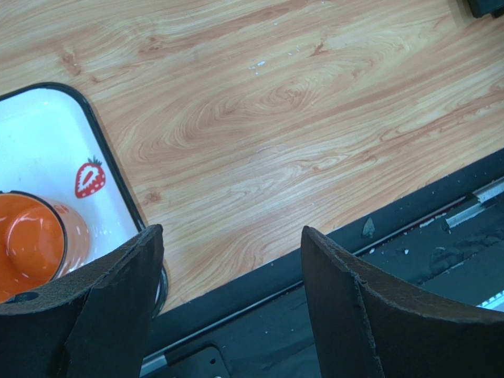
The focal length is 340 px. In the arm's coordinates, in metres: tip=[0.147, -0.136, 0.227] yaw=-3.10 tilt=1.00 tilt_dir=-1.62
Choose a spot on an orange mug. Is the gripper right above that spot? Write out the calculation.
Orange mug: at (7, 244)
Going straight down, the gripper lands at: (203, 234)
Gap right in the picture ≈ -0.190 m
Gap up in the picture ≈ -0.013 m
Picture right, in the arm's axes = (cos(yaw), sin(yaw)) = (cos(-3.10), sin(-3.10)) = (-0.999, -0.042)
Picture up, in the arm's axes = (-sin(yaw), cos(yaw)) = (0.042, -0.999)
Move = gap right × picture right + gap up × picture up = -0.190 × (-0.999, -0.042) + (-0.013) × (0.042, -0.999) = (0.189, 0.021) m
New position = tip + move = (0.147, -0.136) + (0.189, 0.021) = (0.336, -0.115) m
Distance to move = √(0.189² + 0.021²) = 0.190 m
Lined up (within 0.02 m)? 0.190 ≥ 0.02, so no
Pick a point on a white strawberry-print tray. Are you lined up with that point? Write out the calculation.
White strawberry-print tray: at (35, 118)
Going straight down, the gripper lands at: (203, 234)
Gap right in the picture ≈ -0.176 m
Gap up in the picture ≈ 0.115 m
Picture right, in the arm's axes = (cos(yaw), sin(yaw)) = (cos(-3.10), sin(-3.10)) = (-0.999, -0.042)
Picture up, in the arm's axes = (-sin(yaw), cos(yaw)) = (0.042, -0.999)
Move = gap right × picture right + gap up × picture up = -0.176 × (-0.999, -0.042) + 0.115 × (0.042, -0.999) = (0.181, -0.107) m
New position = tip + move = (0.147, -0.136) + (0.181, -0.107) = (0.328, -0.243) m
Distance to move = √(0.181² + (-0.107)²) = 0.210 m
Lined up (within 0.02 m)? 0.210 ≥ 0.02, so no
